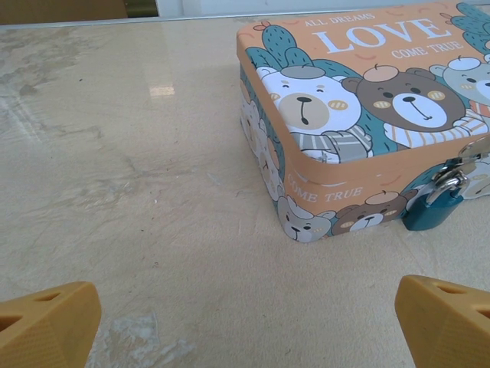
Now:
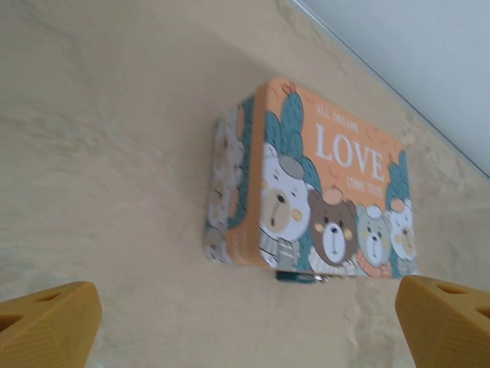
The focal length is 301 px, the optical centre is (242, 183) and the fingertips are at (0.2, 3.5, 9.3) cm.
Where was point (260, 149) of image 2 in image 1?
[256, 77]
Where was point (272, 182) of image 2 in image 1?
[284, 91]
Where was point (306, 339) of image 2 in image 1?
out of view
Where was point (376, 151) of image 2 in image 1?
[416, 19]
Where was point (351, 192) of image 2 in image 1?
[406, 61]
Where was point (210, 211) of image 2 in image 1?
[269, 190]
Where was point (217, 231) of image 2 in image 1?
[281, 197]
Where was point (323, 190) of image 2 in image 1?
[362, 73]
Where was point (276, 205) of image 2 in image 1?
[301, 106]
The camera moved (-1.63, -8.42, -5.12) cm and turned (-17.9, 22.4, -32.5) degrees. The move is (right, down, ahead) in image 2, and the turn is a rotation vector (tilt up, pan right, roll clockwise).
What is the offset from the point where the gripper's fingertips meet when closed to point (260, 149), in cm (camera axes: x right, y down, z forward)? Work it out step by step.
Same point in image 1: (256, 77)
Lens distortion: small
Corrected for the turn = (256, 77) rotated by (17.9, -22.4, 32.5) degrees = (230, -50)
Parallax in y = -50 - 149 = -199 px
Pixels from centre = -50 - 183 = -233 px
Depth = (focal length * move down - pixels from centre * move ahead) / parallax = (301 * (-8.42) - (-233) * (-5.12)) / (-199) = (-2534.42 - 1192.96) / (-199) = -3727.38 / (-199) = 18.7 cm
Right of the camera = (x - centre x) * depth / focal length = (260 - 242) * 18.7 / 301 = 1.1 cm
Down from the camera = (y - centre y) * depth / focal length = (149 - 183) * 18.7 / 301 = -2.1 cm
From the fingertips = (right, down, depth) - fingertips = (1.1, -2.1, 18.7) - (0.2, 3.5, 9.3) = (0.9, -5.6, 9.4) cm
Between the fingers? no
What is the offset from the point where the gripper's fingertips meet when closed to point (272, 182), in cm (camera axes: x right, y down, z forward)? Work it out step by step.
Same point in image 1: (284, 91)
Lens distortion: small
Corrected for the turn = (284, 91) rotated by (17.9, -22.4, 32.5) degrees = (246, -10)
Parallax in y = -10 - 182 = -192 px
Pixels from centre = -10 - 183 = -193 px
Depth = (focal length * move down - pixels from centre * move ahead) / parallax = (301 * (-8.42) - (-193) * (-5.12)) / (-192) = (-2534.42 - 988.16) / (-192) = -3522.58 / (-192) = 18.3 cm
Right of the camera = (x - centre x) * depth / focal length = (272 - 242) * 18.3 / 301 = 1.8 cm
Down from the camera = (y - centre y) * depth / focal length = (182 - 183) * 18.3 / 301 = -0.1 cm
From the fingertips = (right, down, depth) - fingertips = (1.8, -0.1, 18.3) - (0.2, 3.5, 9.3) = (1.6, -3.6, 9.0) cm
Between the fingers? no
